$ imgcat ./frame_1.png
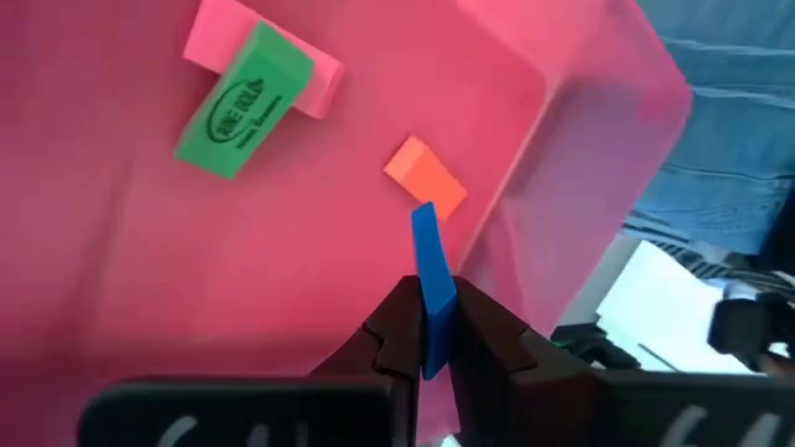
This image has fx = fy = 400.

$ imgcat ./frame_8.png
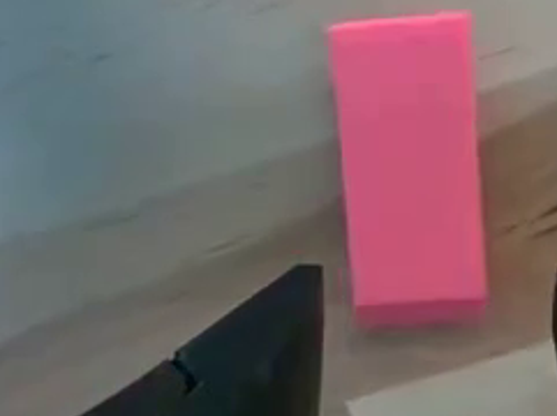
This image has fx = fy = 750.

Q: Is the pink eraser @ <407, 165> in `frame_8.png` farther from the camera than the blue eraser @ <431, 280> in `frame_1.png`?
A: yes
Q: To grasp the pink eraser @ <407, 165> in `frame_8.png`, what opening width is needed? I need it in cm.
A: 2.2 cm
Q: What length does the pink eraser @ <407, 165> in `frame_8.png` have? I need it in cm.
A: 5.0 cm
